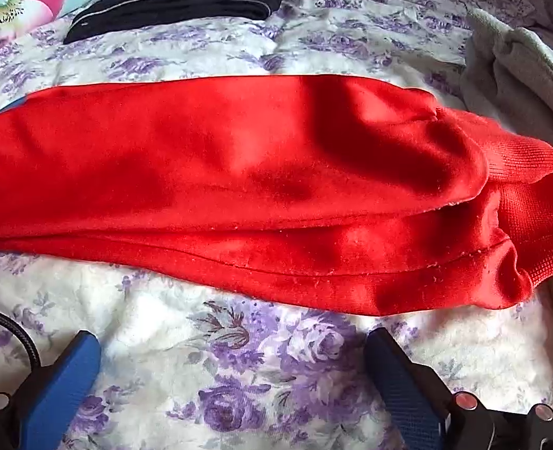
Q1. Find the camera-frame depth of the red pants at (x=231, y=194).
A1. 11.4 cm

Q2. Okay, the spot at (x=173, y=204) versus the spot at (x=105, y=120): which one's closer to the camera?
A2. the spot at (x=173, y=204)

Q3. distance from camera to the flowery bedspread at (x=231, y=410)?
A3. 8.4 cm

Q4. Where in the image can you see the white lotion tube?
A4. not visible

